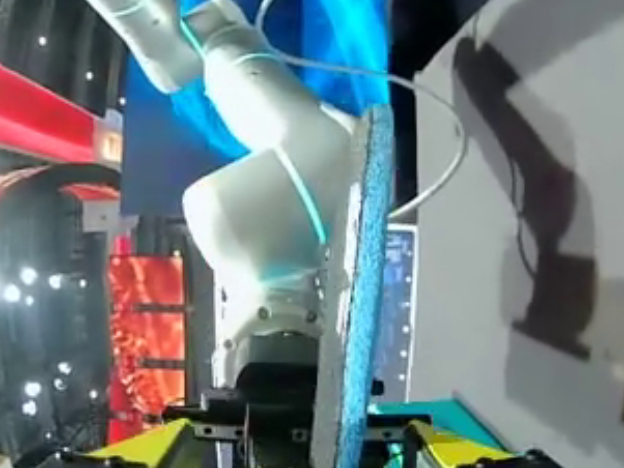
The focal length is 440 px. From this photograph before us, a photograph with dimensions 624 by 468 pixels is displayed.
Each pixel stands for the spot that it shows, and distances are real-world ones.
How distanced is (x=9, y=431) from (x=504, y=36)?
6.25 m

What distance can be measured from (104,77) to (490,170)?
741.0cm

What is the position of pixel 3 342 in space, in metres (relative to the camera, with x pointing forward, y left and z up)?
(4.348, 3.841, -1.273)

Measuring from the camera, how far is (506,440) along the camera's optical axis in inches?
18.80

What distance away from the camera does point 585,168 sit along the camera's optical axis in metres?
0.36

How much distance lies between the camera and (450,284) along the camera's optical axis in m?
0.72

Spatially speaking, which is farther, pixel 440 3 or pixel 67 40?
pixel 67 40

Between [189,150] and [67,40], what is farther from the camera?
[67,40]

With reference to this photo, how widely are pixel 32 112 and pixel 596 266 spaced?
587.6 cm

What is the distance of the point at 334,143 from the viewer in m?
0.35

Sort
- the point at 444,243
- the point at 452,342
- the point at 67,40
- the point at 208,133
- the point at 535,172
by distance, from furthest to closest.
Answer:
the point at 67,40 → the point at 208,133 → the point at 444,243 → the point at 452,342 → the point at 535,172

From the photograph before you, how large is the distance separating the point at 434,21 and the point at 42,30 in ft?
17.55

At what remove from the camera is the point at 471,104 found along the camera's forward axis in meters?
0.63

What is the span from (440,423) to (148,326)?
6.12 m

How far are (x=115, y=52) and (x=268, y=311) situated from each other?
25.292 feet

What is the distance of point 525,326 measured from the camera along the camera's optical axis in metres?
0.47

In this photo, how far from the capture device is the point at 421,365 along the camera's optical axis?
0.86m

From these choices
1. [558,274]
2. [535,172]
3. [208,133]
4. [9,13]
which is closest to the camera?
[558,274]

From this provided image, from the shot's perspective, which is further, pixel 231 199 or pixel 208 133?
pixel 208 133

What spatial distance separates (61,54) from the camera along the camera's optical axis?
5.41 metres

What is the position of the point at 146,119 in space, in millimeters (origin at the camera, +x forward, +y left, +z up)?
(2099, 848, 601)

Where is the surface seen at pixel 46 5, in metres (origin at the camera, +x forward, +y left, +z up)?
(4.885, 3.817, 3.401)

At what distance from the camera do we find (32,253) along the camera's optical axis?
4920mm
